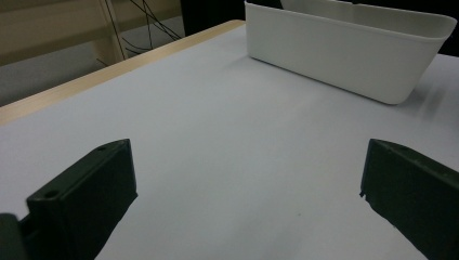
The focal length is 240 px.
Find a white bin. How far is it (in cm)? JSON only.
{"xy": [364, 47], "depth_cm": 30.0}
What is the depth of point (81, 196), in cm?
6.1
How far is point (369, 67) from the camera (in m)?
0.309
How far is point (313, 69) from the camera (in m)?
0.364
